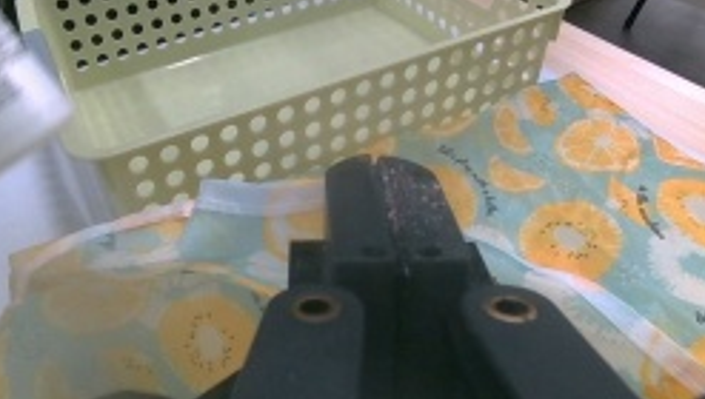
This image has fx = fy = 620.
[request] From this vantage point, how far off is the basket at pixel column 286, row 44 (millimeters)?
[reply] 489 millimeters
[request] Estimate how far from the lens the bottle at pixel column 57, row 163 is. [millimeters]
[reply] Not in the image
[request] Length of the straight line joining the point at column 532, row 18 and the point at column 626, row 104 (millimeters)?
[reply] 140 millimeters
